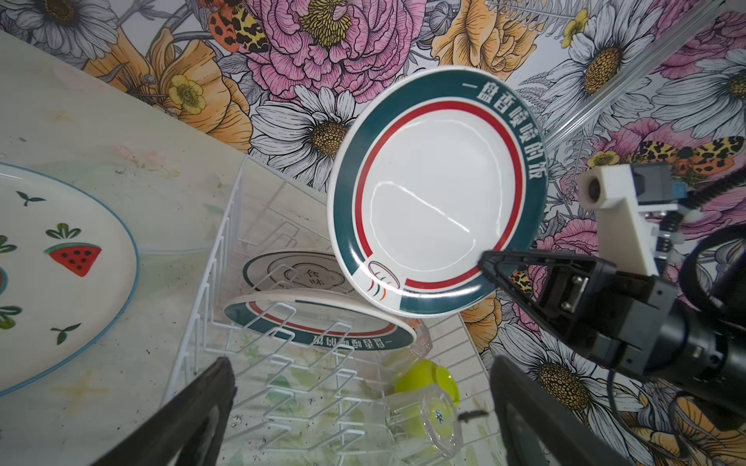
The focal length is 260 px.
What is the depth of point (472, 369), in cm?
65.6
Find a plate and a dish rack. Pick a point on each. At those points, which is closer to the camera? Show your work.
Plate: at (439, 178), depth ≈ 20.8 cm
Dish rack: at (307, 389), depth ≈ 33.2 cm
Comparison: 20.8 < 33.2
Closer to the camera: plate
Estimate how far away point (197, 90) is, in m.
0.482
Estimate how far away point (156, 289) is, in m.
0.285
